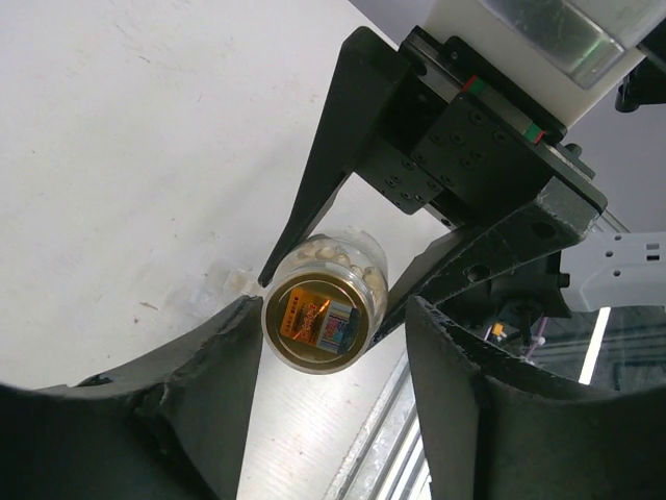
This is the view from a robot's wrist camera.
Q: In three-dimensional space, how far apart are the spot at pixel (298, 131) and the spot at pixel (250, 280)?
(A) 19 centimeters (B) 11 centimeters
A: (A) 19 centimeters
Q: Next: the spot at pixel (298, 131) or the spot at pixel (313, 479), which is closer to the camera?
(A) the spot at pixel (313, 479) (B) the spot at pixel (298, 131)
A: (A) the spot at pixel (313, 479)
Q: I want the depth gap: how far behind the spot at pixel (527, 368) is the spot at pixel (159, 330)?
(A) 28 centimeters (B) 20 centimeters
A: (A) 28 centimeters
Q: Which is nearer to the camera, would you say: the spot at pixel (153, 21) or the spot at pixel (494, 451)?
(A) the spot at pixel (153, 21) (B) the spot at pixel (494, 451)
A: (B) the spot at pixel (494, 451)
Q: How far does the spot at pixel (250, 280) lie from the point of view of this shot?
(A) 40 centimeters (B) 13 centimeters (C) 22 centimeters (D) 72 centimeters
A: (A) 40 centimeters
